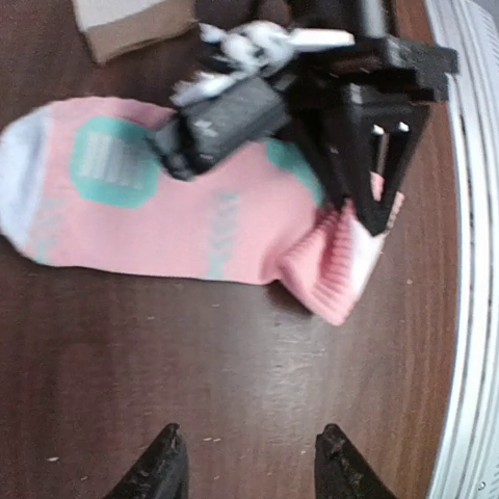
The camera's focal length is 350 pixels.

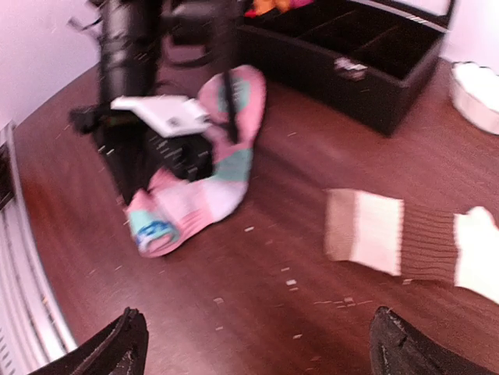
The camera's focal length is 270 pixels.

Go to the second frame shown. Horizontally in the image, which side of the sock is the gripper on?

Left.

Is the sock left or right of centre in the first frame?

Left.

